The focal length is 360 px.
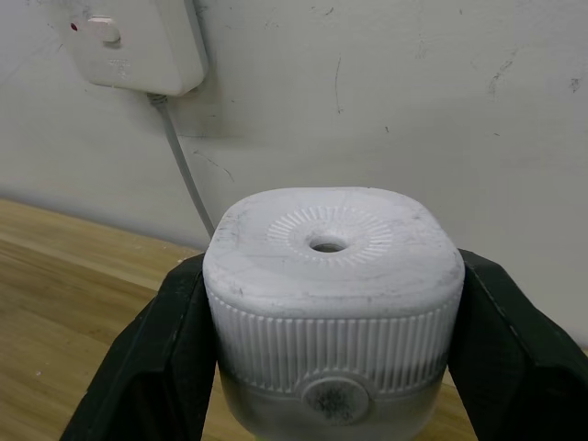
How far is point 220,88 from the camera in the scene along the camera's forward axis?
22.5 centimetres

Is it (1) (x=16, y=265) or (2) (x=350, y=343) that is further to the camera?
(1) (x=16, y=265)

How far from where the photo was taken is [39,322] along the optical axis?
1.033ft

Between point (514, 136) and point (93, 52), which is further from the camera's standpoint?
point (93, 52)

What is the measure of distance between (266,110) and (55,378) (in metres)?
0.258

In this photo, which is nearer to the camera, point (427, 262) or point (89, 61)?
point (427, 262)

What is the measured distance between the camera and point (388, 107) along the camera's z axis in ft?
0.632

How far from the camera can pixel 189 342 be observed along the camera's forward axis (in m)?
0.066

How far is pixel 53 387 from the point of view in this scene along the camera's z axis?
26.9 centimetres

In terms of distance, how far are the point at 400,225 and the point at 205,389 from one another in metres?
0.057

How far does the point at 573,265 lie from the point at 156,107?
283 mm

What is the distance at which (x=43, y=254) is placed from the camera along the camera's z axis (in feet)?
1.255

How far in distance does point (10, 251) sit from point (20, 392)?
19.0 centimetres

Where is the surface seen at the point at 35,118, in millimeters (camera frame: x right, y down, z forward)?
(-244, -97, 332)

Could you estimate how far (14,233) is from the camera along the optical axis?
416mm

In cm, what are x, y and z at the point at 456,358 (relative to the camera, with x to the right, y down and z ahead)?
(3.7, 3.1, 8.1)

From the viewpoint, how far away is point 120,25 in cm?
18.7
